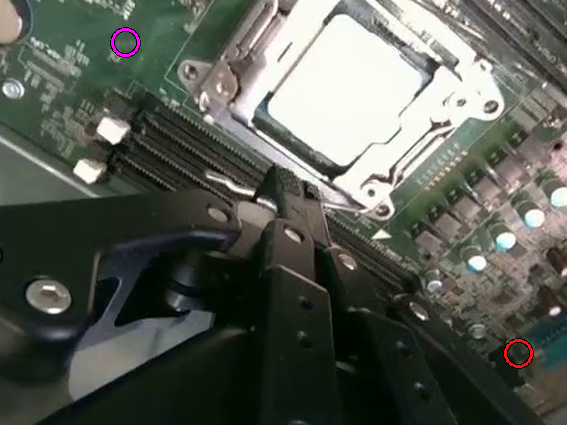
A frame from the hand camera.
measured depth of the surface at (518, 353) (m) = 0.25
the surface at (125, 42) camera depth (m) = 0.18
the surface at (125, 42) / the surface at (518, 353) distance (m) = 0.23
